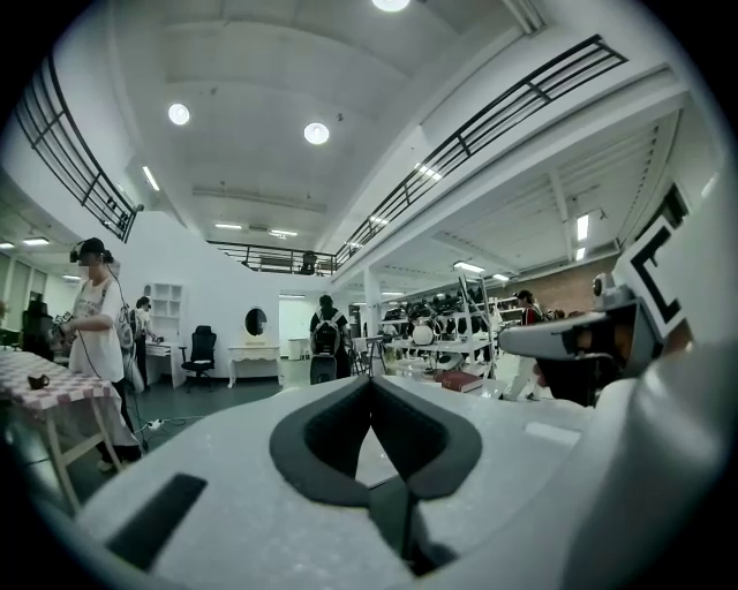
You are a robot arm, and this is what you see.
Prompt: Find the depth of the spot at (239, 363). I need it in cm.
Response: 282.9 cm or so.

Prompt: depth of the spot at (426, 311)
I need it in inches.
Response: I'd estimate 101.8 in.

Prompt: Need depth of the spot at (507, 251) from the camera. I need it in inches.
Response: Looks like 146.8 in.

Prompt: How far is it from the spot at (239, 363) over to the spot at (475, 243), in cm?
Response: Just about 551.6 cm.

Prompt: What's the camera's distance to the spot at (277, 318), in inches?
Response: Looks like 137.9 in.

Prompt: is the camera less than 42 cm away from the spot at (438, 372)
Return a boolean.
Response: false

